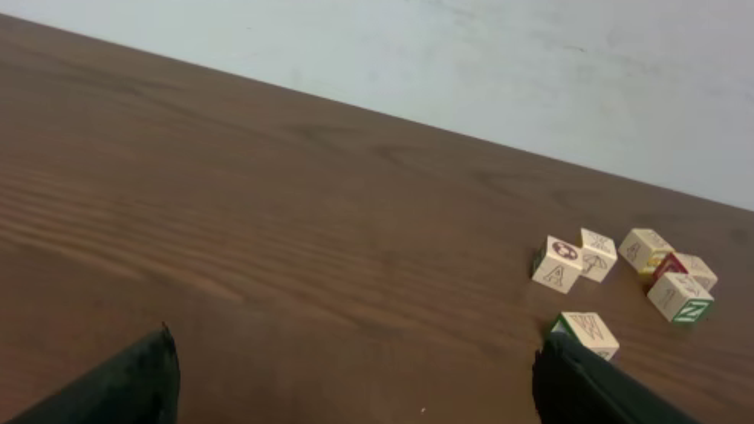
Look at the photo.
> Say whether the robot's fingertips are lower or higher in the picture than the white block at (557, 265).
Lower
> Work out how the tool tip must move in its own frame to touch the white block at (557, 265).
15.9 cm to the right, 16.1 cm down, 25.5 cm forward
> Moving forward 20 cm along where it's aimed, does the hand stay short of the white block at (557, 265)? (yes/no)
Yes
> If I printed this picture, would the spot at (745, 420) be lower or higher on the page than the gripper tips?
Lower
